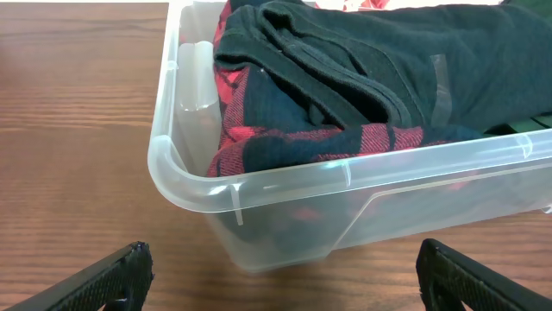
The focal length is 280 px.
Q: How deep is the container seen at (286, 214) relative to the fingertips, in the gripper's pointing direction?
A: 1.6 inches
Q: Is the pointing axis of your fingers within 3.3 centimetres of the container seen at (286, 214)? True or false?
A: true
